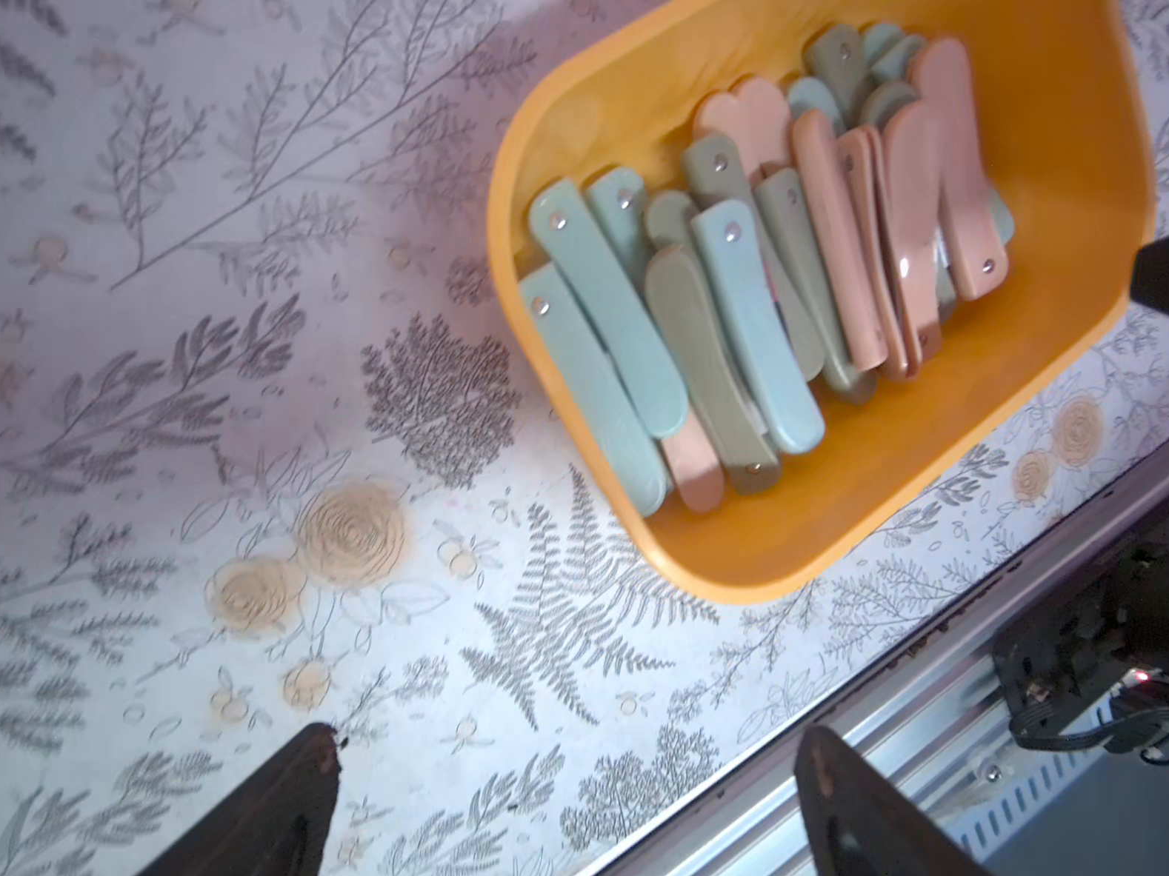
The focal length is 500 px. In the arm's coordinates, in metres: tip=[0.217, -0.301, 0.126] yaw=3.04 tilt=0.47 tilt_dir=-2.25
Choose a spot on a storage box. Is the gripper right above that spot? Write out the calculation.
Storage box: pixel (609, 109)
Where the gripper would land: (503, 566)
Gap right in the image ≈ 0.033 m
Gap up in the image ≈ 0.153 m
Image right, in the arm's axes = (cos(yaw), sin(yaw)) = (cos(3.04), sin(3.04)) = (-0.995, 0.101)
Image up, in the arm's axes = (-sin(yaw), cos(yaw)) = (-0.101, -0.995)
Move = gap right * image right + gap up * image up = 0.033 * (-0.995, 0.101) + 0.153 * (-0.101, -0.995) = (-0.048, -0.149) m
New position = tip + move = (0.217, -0.301) + (-0.048, -0.149) = (0.169, -0.450) m
Length of the move = sqrt((-0.048)^2 + (-0.149)^2) = 0.157 m
Lined up (within 0.02 m)? 0.157 >= 0.02, so no
